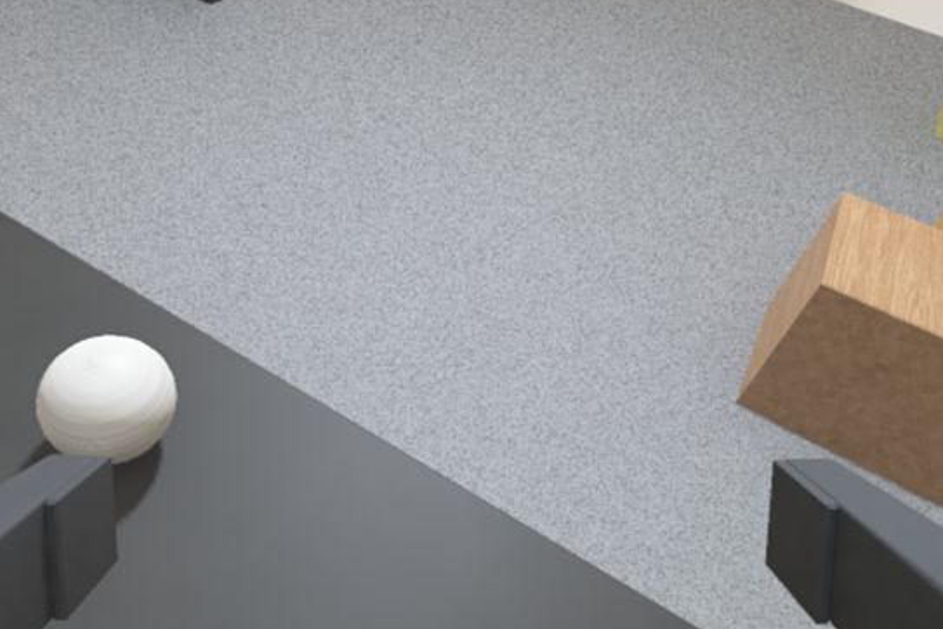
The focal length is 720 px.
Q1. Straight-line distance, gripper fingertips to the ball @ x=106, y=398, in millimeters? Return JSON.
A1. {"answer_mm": 300}

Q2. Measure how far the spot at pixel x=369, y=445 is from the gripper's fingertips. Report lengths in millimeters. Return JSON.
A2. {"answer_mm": 333}

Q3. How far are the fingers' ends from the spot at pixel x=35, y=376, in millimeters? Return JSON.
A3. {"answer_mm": 402}

